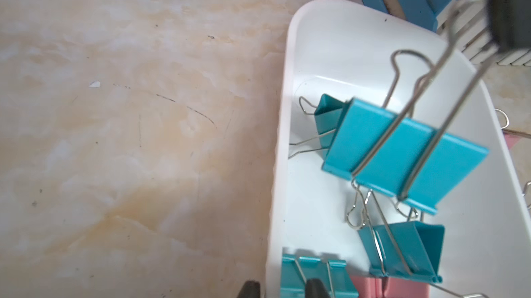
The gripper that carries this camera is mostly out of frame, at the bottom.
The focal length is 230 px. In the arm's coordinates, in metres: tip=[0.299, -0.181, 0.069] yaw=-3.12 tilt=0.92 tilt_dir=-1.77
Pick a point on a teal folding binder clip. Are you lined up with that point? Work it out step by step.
Teal folding binder clip: pixel (405, 155)
Spot straight below the gripper: (278, 292)
Error right in the image ~ 0.040 m
Error up in the image ~ 0.045 m
Image right, in the arm's axes = (cos(yaw), sin(yaw)) = (cos(-3.12), sin(-3.12)) = (-1.000, -0.022)
Image up, in the arm's axes = (-sin(yaw), cos(yaw)) = (0.022, -1.000)
Move = error right * image right + error up * image up = 0.040 * (-1.000, -0.022) + 0.045 * (0.022, -1.000) = (-0.039, -0.046) m
Target = tip + move = (0.299, -0.181) + (-0.039, -0.046) = (0.260, -0.227) m
Distance to move = sqrt((-0.039)**2 + (-0.046)**2) = 0.060 m
Lined up (within 0.02 m)? 0.060 >= 0.02, so no
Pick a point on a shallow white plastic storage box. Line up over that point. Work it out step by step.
Shallow white plastic storage box: pixel (335, 32)
Spot straight below the gripper: (278, 292)
Error right in the image ~ 0.051 m
Error up in the image ~ 0.174 m
Image right, in the arm's axes = (cos(yaw), sin(yaw)) = (cos(-3.12), sin(-3.12)) = (-1.000, -0.022)
Image up, in the arm's axes = (-sin(yaw), cos(yaw)) = (0.022, -1.000)
Move = error right * image right + error up * image up = 0.051 * (-1.000, -0.022) + 0.174 * (0.022, -1.000) = (-0.047, -0.175) m
Target = tip + move = (0.299, -0.181) + (-0.047, -0.175) = (0.252, -0.356) m
Distance to move = sqrt((-0.047)**2 + (-0.175)**2) = 0.181 m
Lined up before moving (within 0.02 m)? 0.181 >= 0.02, so no
